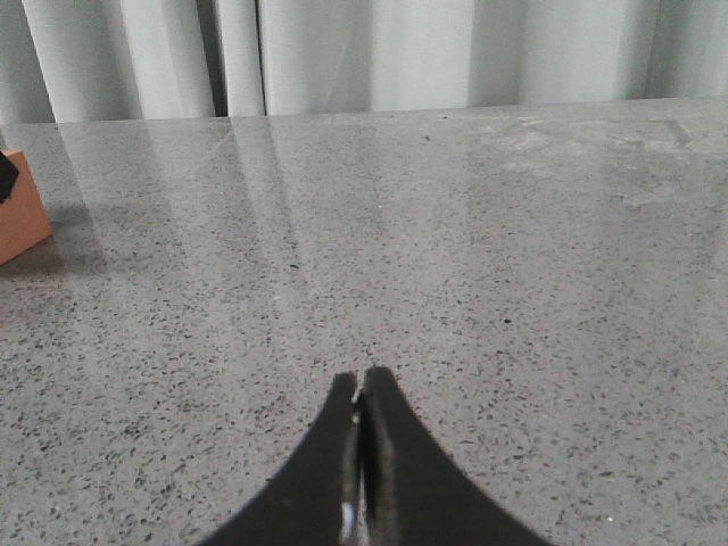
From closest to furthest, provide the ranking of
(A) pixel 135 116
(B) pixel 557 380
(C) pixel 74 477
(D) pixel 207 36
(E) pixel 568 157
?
(C) pixel 74 477 → (B) pixel 557 380 → (E) pixel 568 157 → (D) pixel 207 36 → (A) pixel 135 116

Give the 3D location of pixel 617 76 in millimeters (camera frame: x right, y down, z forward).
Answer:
(273, -195, 602)

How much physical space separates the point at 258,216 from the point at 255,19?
307 millimetres

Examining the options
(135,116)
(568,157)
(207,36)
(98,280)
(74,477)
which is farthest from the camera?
(135,116)

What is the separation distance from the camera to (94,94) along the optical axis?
26.25 inches

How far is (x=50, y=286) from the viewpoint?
1.051 ft

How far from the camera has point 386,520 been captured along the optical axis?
0.220 feet

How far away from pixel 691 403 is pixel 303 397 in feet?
0.486

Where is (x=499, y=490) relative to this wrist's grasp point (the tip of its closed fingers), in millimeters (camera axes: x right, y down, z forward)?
(42, 43, 67)

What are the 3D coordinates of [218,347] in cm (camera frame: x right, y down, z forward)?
(-6.5, 4.1, 26.0)

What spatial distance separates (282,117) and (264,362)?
436mm

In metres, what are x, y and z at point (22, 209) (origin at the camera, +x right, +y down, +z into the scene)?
(-0.214, -0.032, 0.358)

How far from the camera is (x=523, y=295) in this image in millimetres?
284

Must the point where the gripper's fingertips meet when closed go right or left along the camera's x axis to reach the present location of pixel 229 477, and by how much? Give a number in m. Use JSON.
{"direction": "left", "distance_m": 0.048}

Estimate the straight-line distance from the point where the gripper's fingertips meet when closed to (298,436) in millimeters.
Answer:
102

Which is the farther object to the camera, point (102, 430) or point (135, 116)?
point (135, 116)

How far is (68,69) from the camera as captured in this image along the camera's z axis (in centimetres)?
64.2

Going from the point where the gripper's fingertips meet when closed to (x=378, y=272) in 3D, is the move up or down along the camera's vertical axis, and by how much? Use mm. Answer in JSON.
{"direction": "up", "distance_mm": 25}

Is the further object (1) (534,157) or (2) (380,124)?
(2) (380,124)

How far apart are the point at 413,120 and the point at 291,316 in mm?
370

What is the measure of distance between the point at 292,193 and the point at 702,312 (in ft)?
0.909

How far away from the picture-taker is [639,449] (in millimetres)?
195

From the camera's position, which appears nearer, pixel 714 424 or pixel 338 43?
pixel 714 424

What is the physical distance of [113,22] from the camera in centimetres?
63.2

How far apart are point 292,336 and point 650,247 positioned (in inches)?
8.20

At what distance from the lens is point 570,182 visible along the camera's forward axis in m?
0.414

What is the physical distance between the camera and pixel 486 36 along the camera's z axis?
593mm
